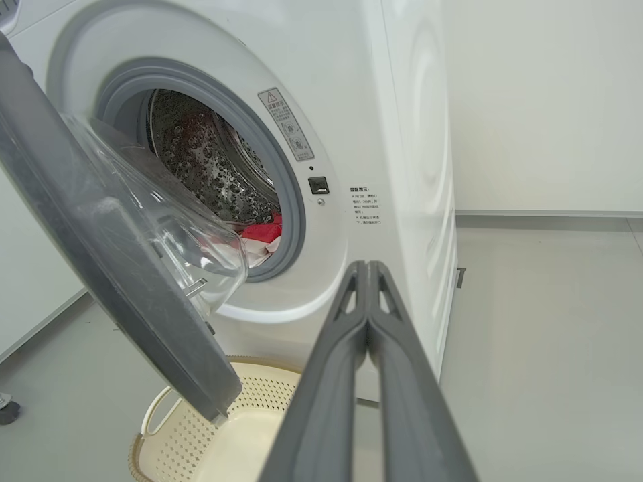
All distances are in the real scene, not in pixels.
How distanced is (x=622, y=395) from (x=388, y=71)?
0.620 m

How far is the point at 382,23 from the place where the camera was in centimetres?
29.1

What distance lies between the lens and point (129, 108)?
487mm

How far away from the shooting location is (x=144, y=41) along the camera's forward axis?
0.384m

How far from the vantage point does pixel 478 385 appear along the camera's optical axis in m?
0.567

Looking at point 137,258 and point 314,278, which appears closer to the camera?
point 137,258

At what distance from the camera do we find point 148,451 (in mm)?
512

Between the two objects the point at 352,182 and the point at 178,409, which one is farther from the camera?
the point at 178,409

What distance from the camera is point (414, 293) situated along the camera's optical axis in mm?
424

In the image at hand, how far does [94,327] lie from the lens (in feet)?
3.705

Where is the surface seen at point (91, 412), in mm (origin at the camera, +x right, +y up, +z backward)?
(-550, -411, -797)

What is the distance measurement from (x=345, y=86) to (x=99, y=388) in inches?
37.91

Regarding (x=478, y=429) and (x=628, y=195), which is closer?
(x=478, y=429)

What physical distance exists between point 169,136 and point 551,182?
0.861m

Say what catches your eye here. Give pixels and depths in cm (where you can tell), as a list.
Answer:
- dimpled steel drum [207,167]
- big white front-loading washing machine [408,134]: 37.4 cm

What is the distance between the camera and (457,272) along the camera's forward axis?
2.780 feet

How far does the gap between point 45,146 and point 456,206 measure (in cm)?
90.1

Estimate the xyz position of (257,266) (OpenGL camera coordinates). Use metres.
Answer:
(-0.098, -0.038, -0.520)
